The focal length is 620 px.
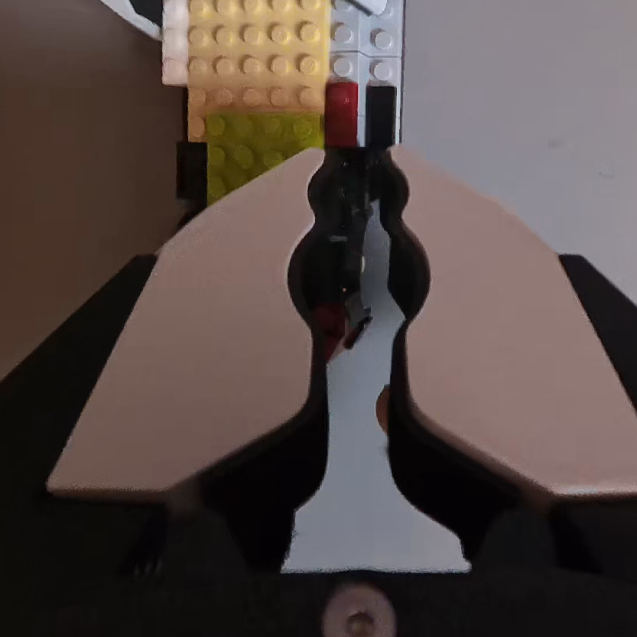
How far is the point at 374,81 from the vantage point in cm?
15.4

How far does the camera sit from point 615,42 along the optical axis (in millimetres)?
138

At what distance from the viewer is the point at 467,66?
152 millimetres

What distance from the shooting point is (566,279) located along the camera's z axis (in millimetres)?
89
